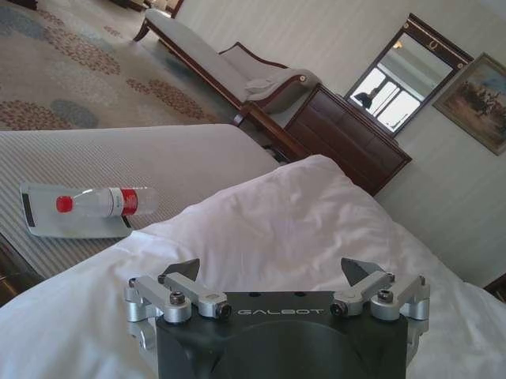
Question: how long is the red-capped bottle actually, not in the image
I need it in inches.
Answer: 8.4

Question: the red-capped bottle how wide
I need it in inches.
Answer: 2.3

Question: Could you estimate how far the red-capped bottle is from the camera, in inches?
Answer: 24.8

